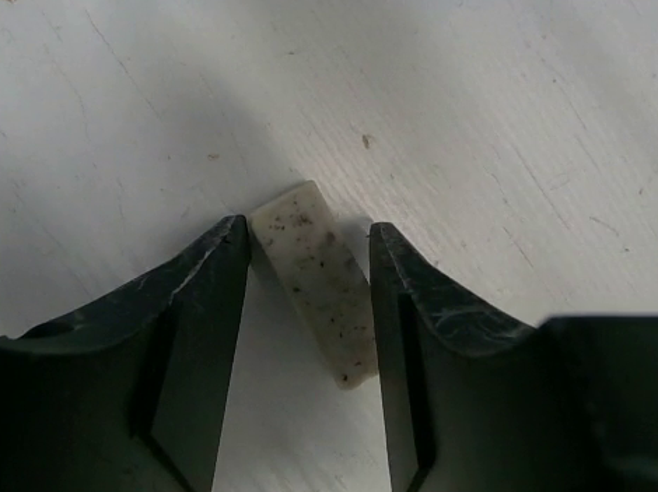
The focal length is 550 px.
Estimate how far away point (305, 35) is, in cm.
15.5
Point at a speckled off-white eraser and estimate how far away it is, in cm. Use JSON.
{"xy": [317, 278], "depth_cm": 14.4}
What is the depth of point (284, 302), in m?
0.152
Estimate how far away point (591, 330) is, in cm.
3.4
